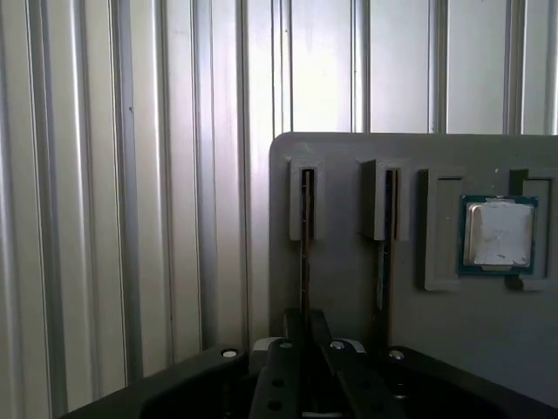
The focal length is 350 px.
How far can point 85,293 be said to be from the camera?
0.574 feet

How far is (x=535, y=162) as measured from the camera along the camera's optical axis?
16.6cm

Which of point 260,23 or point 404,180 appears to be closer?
point 404,180

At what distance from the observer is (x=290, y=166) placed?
0.159m

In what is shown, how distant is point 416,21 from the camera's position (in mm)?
170

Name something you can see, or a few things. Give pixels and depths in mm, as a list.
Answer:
- ribbed metal table (132, 219): 174 mm
- grey holder tray (344, 263): 168 mm
- processor (499, 232): 157 mm
- ram (305, 249): 160 mm

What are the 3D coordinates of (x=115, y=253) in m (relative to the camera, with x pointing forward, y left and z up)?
(0.174, 0.083, -0.020)

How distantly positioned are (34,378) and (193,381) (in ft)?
0.462

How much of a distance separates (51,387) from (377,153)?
0.205 meters

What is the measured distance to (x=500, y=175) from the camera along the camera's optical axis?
0.543 feet

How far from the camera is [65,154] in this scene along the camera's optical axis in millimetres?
170

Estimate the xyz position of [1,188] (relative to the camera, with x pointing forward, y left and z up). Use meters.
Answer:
(0.171, 0.140, 0.012)

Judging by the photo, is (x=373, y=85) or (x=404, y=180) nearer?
(x=404, y=180)

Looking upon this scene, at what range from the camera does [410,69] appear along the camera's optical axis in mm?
171

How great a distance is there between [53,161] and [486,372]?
9.61 inches

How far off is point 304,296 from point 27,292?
0.464 feet

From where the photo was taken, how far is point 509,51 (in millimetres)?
172
